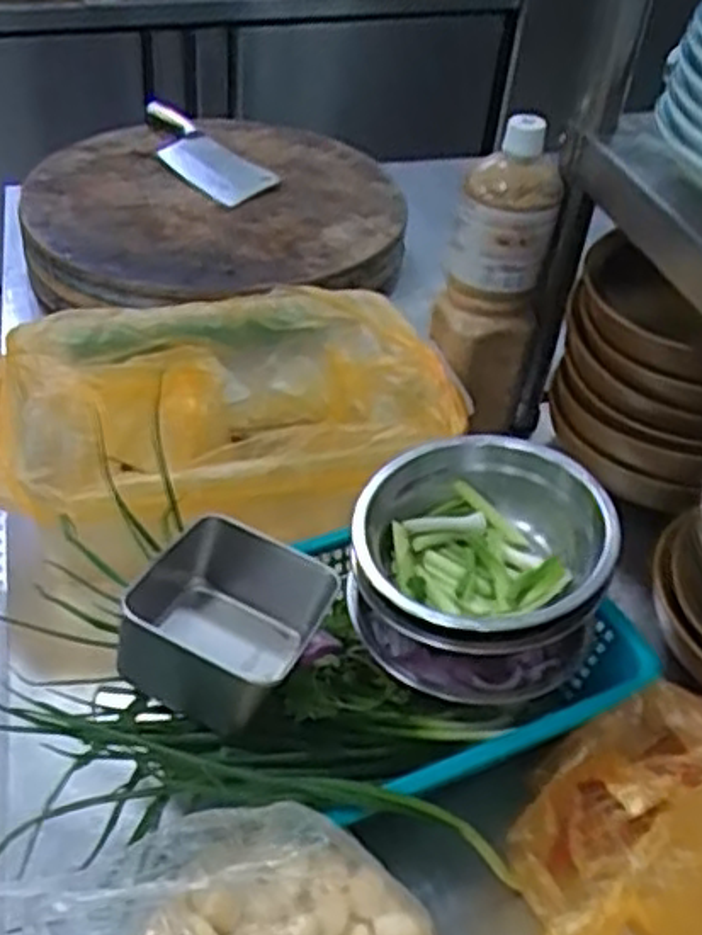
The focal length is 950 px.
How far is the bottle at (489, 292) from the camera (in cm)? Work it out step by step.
Edge pixels: (545, 119), (472, 426)
True size ≈ 28.4 cm
Size in pixels = sqrt((545 - 472)^2 + (426 - 119)^2) = 316 px
Depth = focal length * true size / size in pixels = 950 * 28.4 / 316 = 85.4 cm
